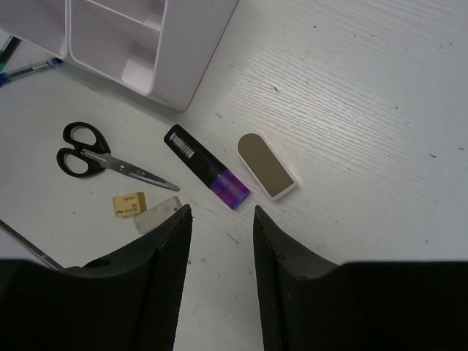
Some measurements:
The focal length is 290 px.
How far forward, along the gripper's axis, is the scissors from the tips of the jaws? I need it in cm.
about 14.5cm
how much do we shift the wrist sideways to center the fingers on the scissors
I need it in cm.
15.3cm left
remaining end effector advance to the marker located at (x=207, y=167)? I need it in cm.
about 10.6cm
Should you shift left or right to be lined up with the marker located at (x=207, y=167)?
left
